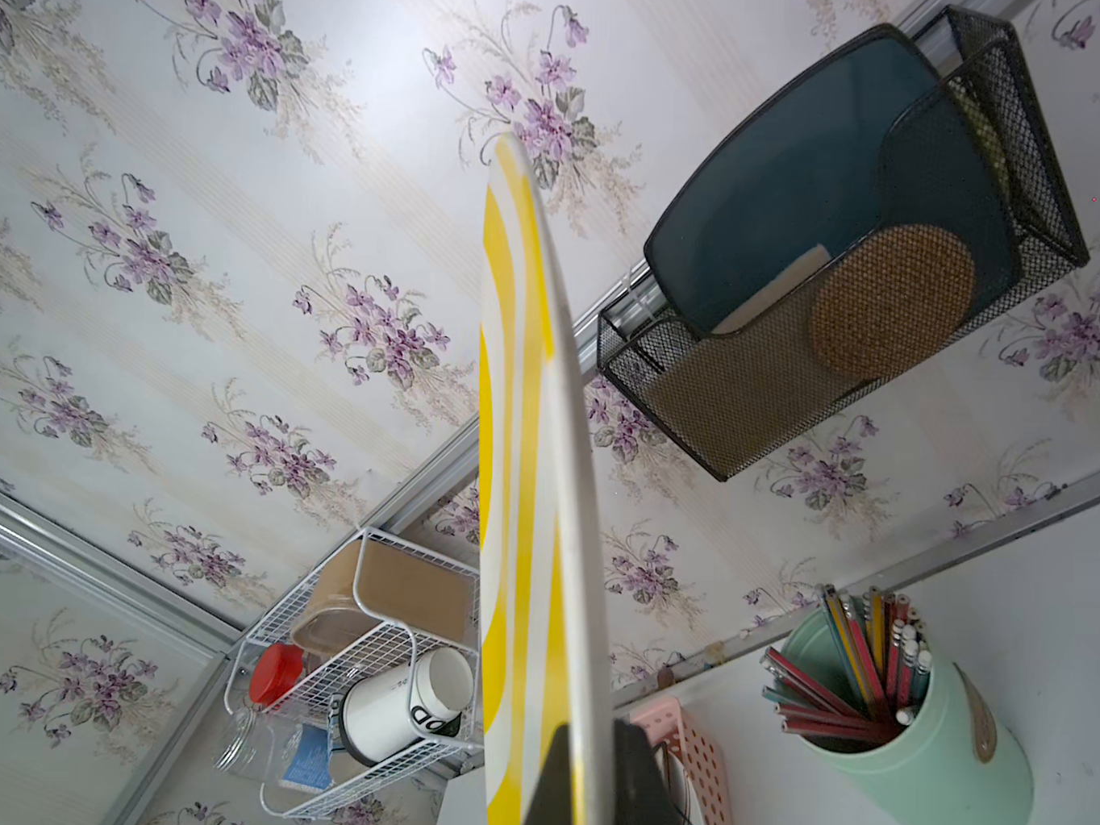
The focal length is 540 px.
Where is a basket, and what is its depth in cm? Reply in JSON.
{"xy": [738, 388], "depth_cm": 39.5}
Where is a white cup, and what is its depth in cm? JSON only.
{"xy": [377, 714], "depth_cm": 53.4}
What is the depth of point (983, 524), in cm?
53.5
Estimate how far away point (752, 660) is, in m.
0.61
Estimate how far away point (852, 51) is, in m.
0.29
